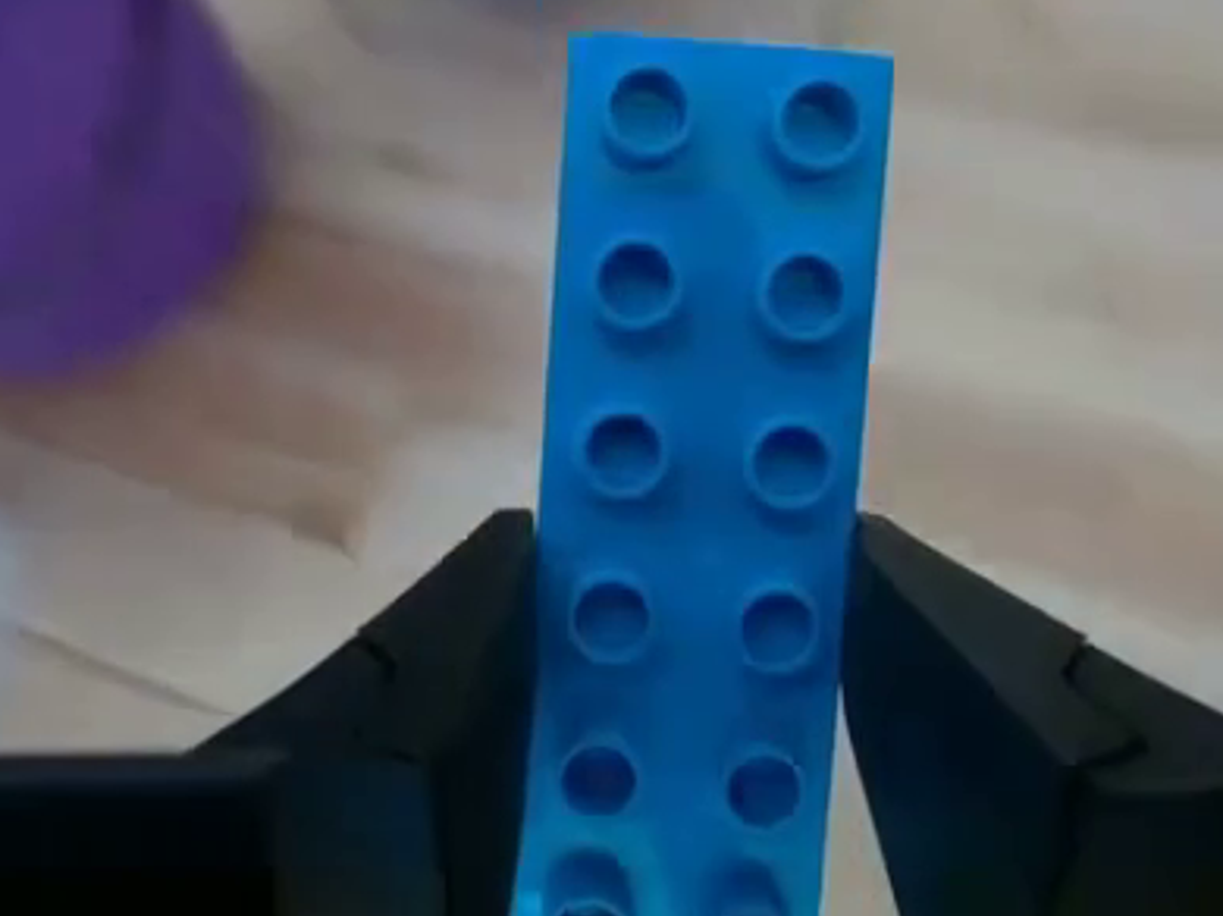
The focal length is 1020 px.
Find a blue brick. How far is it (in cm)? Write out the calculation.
Position in the image: (722, 186)
Opposite edges: (543, 485), (853, 509)
Size in the image = sqrt((853 - 543)^2 + (509 - 485)^2) = 311 px
Actual size ≈ 2.9 cm
Depth = focal length * actual size / size in the image = 1020 * 2.9 / 311 = 9.5 cm
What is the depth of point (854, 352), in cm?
9.6
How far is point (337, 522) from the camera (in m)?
0.250
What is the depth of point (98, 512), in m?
0.259
